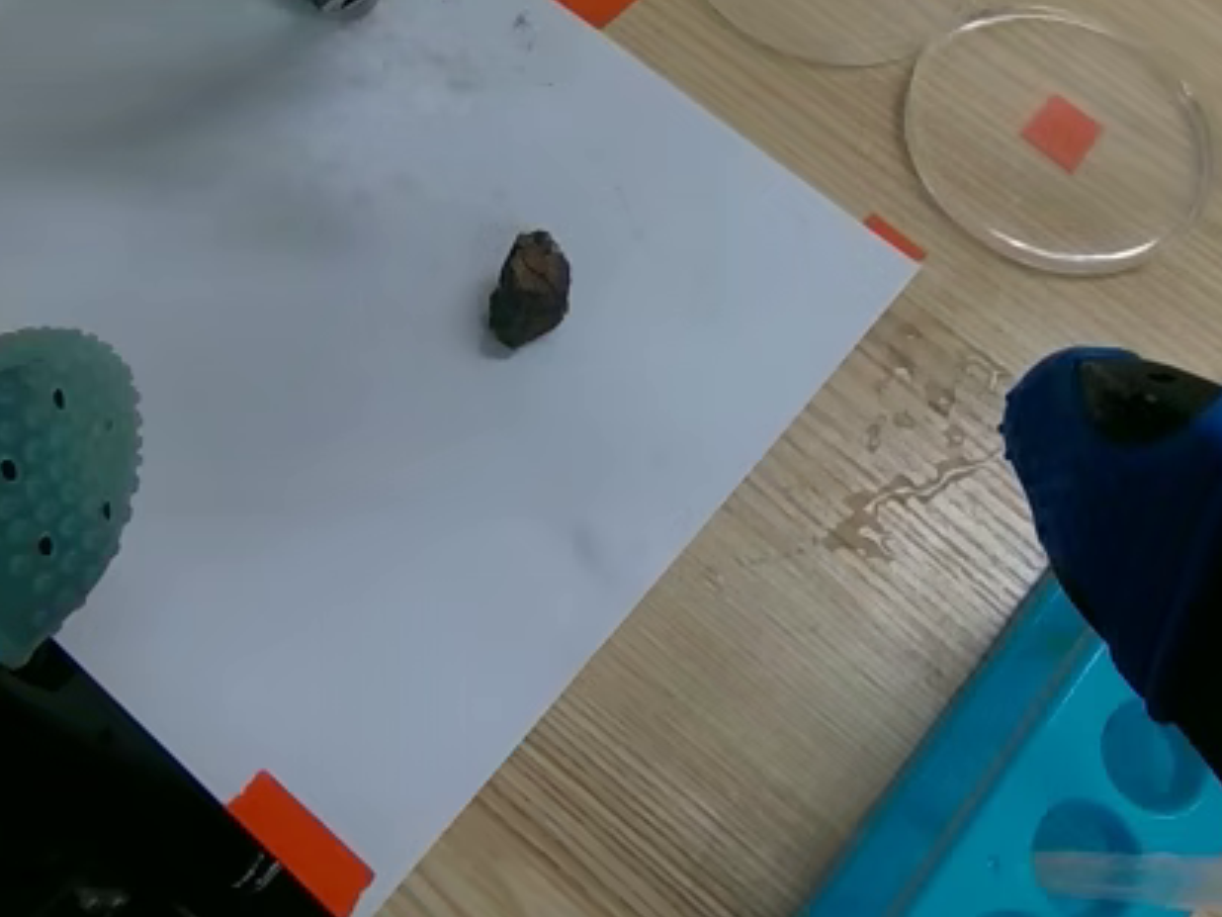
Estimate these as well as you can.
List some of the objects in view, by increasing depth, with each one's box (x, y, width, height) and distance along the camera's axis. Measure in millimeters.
- dark brown rock: [486, 231, 86, 119], 284 mm
- clear petri dish: [905, 6, 311, 270], 343 mm

